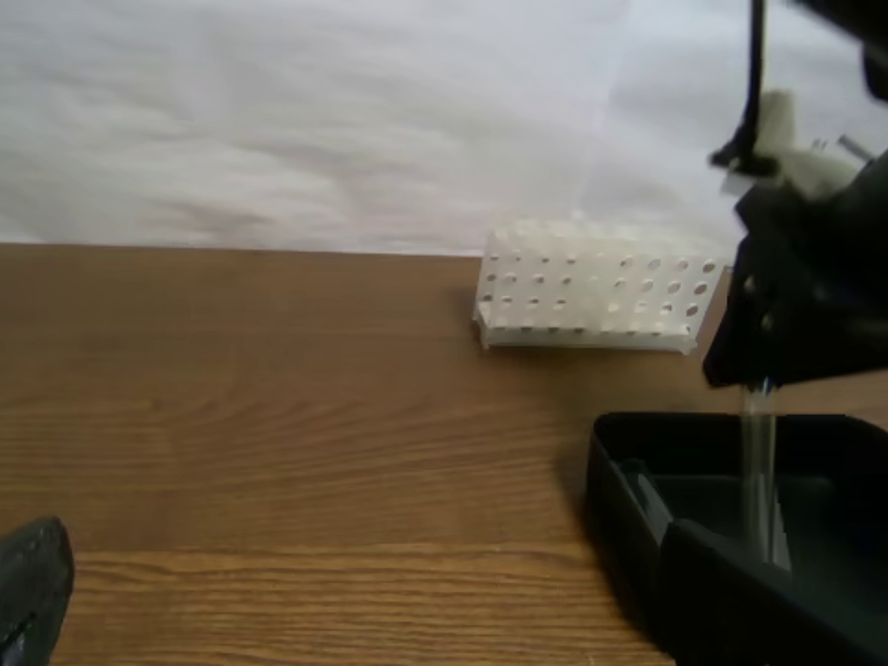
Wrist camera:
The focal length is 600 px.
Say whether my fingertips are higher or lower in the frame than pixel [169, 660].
higher
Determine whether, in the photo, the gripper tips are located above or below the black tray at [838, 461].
below
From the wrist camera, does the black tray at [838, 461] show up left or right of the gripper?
right
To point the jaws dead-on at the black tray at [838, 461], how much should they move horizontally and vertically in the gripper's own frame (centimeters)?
right: 28.5, then down: 15.4
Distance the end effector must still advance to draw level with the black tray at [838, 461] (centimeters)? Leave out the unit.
22.6
